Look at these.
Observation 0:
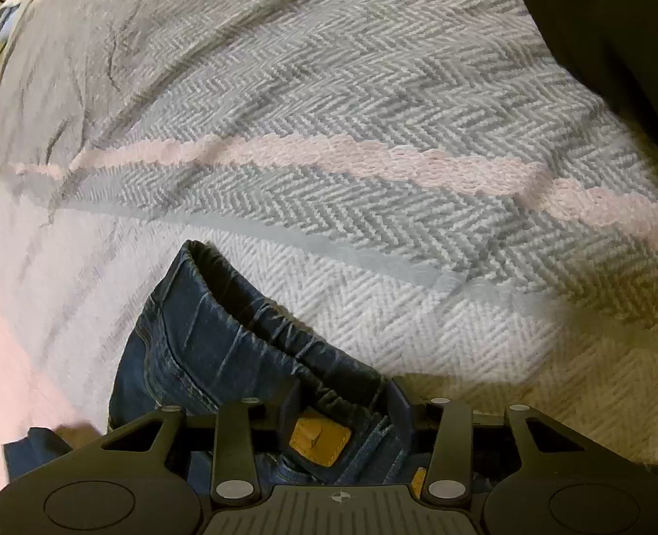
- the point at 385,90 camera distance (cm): 19.4
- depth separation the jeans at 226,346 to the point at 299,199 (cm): 3.0
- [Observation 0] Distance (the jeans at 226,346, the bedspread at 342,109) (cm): 15.0
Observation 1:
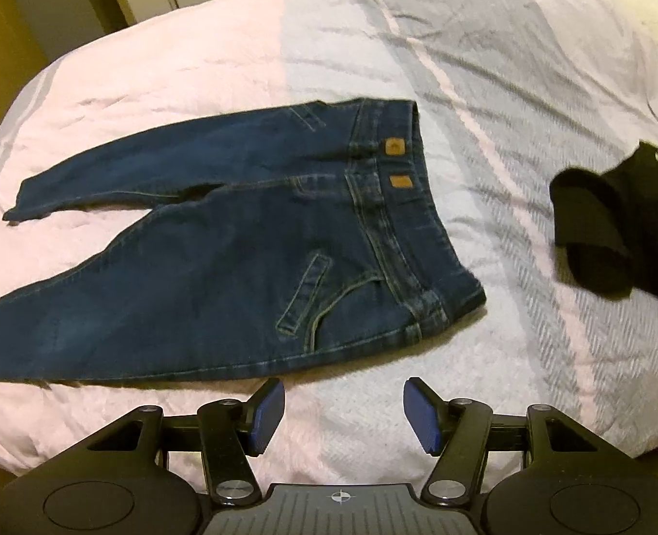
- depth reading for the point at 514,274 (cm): 35.0
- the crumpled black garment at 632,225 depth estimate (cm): 28.5
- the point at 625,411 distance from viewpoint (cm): 25.8
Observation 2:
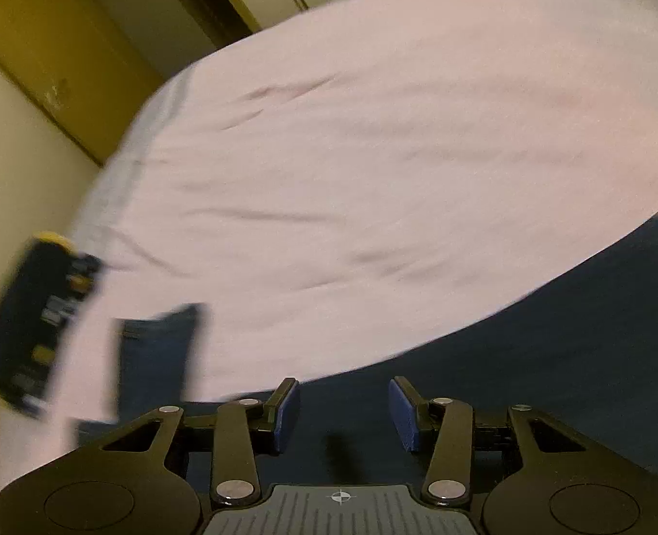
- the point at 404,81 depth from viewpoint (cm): 39.0
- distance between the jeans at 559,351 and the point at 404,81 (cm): 36.0
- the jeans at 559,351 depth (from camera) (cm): 14.8
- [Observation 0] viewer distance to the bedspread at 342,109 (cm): 20.3
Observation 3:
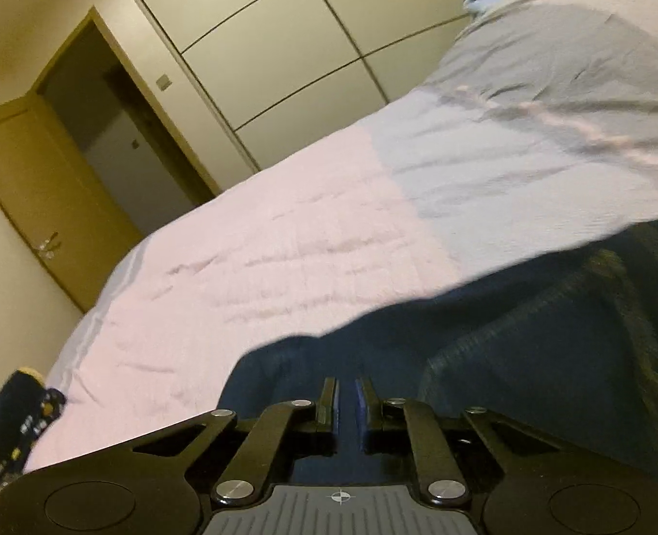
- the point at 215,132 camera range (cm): 183.9
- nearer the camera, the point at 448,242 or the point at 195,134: point at 448,242
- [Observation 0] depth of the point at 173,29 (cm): 27.1
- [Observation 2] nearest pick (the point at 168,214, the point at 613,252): point at 613,252
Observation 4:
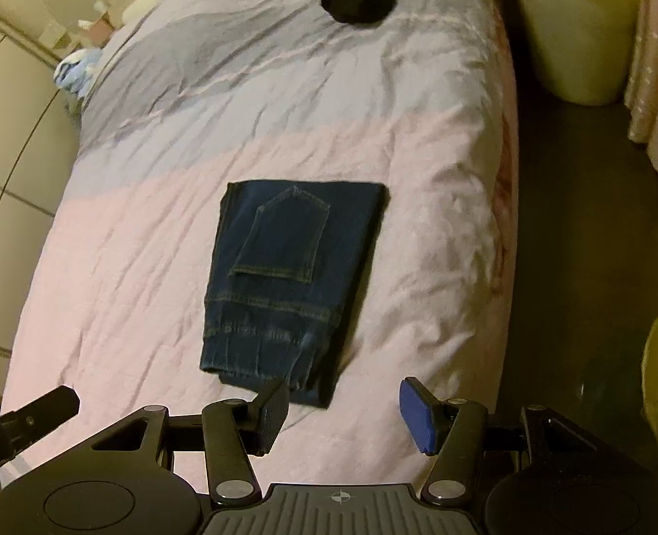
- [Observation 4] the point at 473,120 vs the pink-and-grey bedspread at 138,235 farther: pink-and-grey bedspread at 138,235
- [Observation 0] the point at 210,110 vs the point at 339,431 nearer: point at 339,431
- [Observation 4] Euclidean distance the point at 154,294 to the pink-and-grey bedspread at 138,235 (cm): 17.4
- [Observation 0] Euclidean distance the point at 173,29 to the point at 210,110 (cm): 12.5
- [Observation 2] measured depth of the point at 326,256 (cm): 29.7
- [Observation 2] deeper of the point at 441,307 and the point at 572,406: point at 441,307
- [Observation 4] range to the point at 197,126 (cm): 76.4
